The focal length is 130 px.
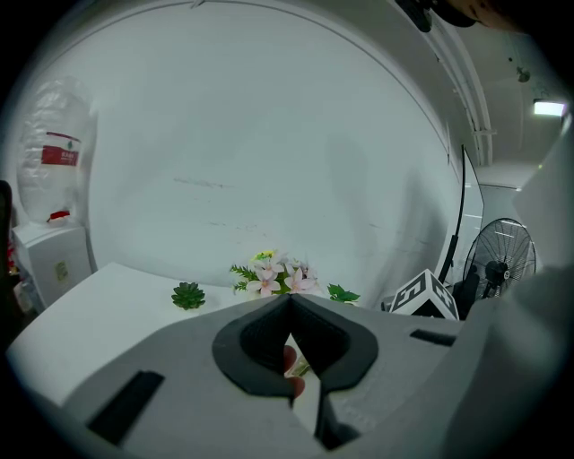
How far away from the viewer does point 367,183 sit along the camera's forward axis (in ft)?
1.768

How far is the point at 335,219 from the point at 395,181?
0.455 m

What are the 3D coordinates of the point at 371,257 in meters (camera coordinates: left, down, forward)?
(-0.441, 0.153, 0.639)

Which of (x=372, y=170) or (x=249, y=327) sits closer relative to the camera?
(x=249, y=327)

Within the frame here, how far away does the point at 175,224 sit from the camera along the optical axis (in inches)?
14.16

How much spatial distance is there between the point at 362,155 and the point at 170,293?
85.1 cm

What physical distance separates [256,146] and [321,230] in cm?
37.9

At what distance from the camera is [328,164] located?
0.470 metres

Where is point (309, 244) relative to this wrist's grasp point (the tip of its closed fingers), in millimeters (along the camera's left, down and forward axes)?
(-76, 7, 401)

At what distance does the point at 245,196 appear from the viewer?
412 mm

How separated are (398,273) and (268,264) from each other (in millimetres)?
1005

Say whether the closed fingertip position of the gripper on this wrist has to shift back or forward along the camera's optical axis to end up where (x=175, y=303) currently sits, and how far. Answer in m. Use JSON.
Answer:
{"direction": "forward", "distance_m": 0.113}

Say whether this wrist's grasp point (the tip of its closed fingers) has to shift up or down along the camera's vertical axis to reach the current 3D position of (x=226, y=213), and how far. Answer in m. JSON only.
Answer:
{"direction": "up", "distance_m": 0.100}

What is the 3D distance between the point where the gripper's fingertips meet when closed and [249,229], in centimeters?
35.5

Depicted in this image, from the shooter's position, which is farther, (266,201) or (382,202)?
(382,202)

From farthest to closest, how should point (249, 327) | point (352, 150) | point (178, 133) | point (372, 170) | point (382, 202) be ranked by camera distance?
point (382, 202) → point (372, 170) → point (352, 150) → point (178, 133) → point (249, 327)

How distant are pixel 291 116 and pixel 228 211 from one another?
15.48 inches

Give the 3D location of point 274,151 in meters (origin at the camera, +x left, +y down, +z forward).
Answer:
(0.043, -0.252, 0.408)

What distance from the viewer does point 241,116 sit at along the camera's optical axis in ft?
1.159

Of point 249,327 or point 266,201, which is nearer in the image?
point 249,327

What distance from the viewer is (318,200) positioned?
486mm

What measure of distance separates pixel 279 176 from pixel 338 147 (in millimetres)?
272

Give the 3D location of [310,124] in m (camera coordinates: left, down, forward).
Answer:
(-0.083, -0.382, 0.419)

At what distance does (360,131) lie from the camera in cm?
48.1

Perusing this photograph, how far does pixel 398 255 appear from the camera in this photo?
73.3 centimetres

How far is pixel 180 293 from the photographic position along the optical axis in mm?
231

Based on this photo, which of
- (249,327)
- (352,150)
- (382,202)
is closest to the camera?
(249,327)
